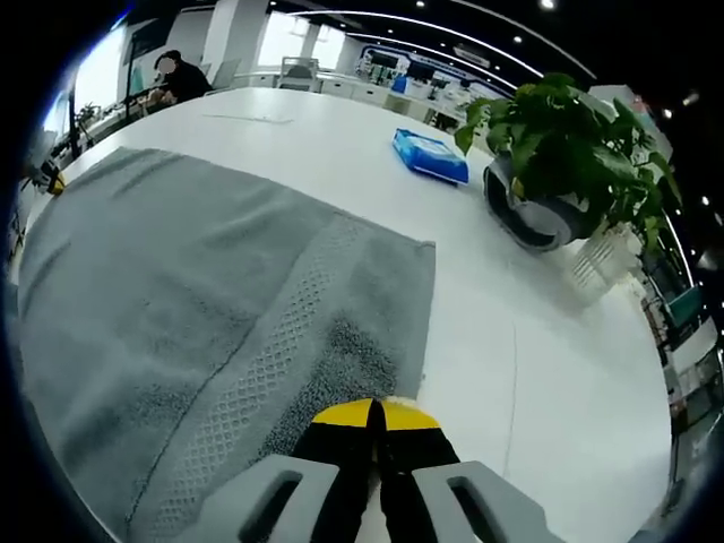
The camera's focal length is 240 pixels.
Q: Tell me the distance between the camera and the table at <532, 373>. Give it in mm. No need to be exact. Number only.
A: 161
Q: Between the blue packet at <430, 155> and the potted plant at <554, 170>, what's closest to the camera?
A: potted plant
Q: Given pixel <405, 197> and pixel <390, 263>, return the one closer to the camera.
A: pixel <390, 263>
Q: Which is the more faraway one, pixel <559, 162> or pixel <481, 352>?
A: pixel <559, 162>
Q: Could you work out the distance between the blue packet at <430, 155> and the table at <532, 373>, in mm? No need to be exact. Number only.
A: 332
